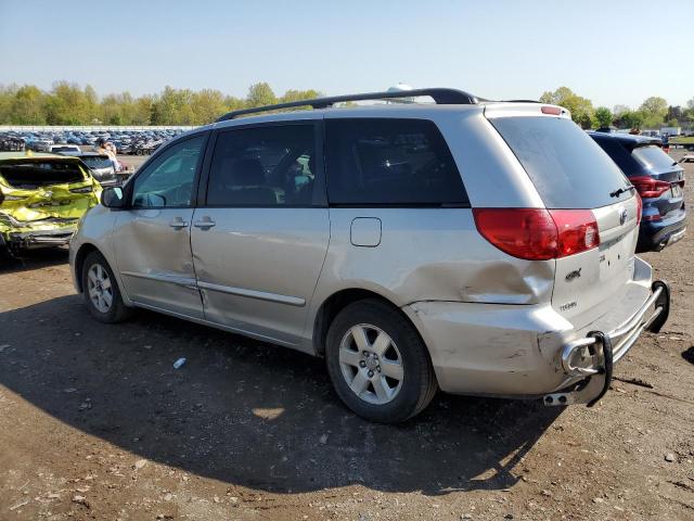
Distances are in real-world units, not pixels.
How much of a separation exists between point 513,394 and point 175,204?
3022mm

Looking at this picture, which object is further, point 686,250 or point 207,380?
point 686,250

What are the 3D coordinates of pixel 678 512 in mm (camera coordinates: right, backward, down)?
(1561, -2654, 1188)

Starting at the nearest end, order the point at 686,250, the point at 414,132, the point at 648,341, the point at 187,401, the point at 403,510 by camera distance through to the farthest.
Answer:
the point at 403,510 → the point at 414,132 → the point at 187,401 → the point at 648,341 → the point at 686,250

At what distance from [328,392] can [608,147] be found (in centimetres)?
528

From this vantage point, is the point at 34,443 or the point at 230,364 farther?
the point at 230,364

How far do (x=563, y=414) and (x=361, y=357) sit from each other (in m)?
1.36

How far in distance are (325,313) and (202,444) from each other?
3.58 feet

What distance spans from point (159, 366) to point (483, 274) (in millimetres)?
2860

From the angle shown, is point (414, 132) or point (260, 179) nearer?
point (414, 132)

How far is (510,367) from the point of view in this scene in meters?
2.89

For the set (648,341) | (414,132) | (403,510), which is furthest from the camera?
(648,341)

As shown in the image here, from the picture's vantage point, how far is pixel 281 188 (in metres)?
3.89

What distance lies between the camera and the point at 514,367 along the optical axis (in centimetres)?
288

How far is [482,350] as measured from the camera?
2.93 meters

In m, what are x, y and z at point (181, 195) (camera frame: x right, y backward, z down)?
(-1.33, -4.55, -0.52)

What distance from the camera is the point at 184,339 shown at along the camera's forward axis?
511 centimetres

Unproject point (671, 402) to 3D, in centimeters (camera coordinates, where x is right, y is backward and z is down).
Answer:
(215, -373, 94)

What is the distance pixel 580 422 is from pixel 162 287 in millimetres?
3374

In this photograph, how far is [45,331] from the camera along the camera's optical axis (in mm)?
5422

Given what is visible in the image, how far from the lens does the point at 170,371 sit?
4430 millimetres

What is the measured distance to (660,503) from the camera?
8.96 ft

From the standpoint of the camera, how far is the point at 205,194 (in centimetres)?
432
